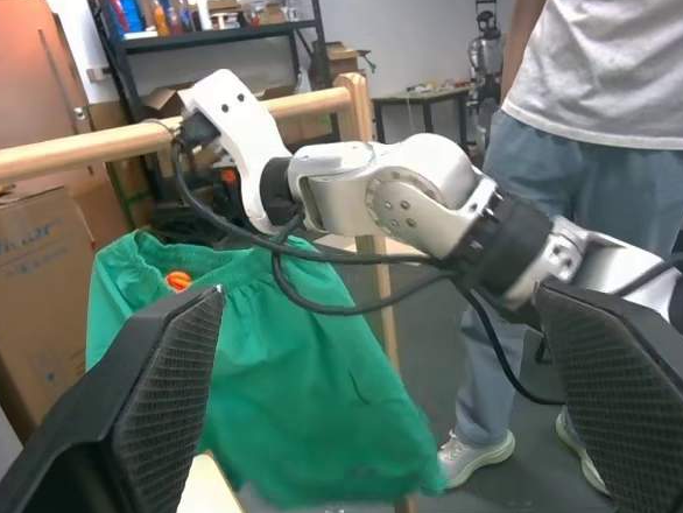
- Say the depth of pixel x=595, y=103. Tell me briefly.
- Pixel x=595, y=103 appears at a camera distance of 73.4 cm.
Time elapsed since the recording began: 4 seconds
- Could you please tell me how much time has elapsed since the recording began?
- 4 seconds
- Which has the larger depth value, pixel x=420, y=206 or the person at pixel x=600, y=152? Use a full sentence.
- Between pixel x=420, y=206 and the person at pixel x=600, y=152, the greater distance from the camera belongs to the person at pixel x=600, y=152.
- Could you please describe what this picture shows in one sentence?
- A white robot arm with black cables reaches across a wooden rail near a hanging green garment, with a person standing on the right and shelves and cardboard boxes in the background.
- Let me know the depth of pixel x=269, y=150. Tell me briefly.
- The camera is separated from pixel x=269, y=150 by 31.2 cm.
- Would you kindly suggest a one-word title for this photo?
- Robotics
